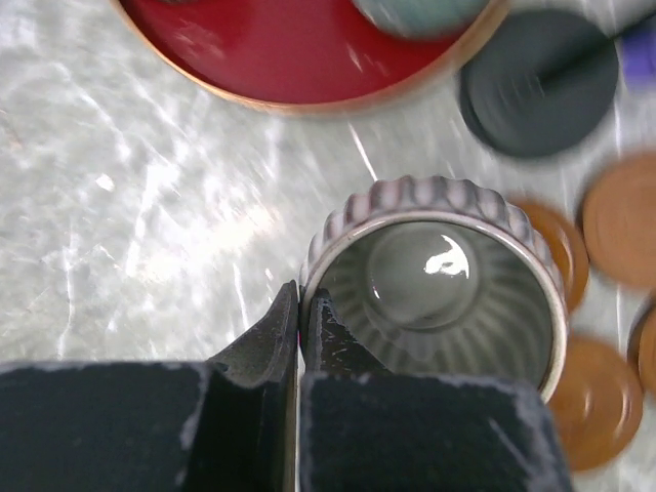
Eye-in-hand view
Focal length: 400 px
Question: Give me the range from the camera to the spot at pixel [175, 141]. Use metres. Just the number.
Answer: 0.288

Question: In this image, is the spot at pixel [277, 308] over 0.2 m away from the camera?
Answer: No

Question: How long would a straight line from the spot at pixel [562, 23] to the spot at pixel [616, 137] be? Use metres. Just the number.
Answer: 0.094

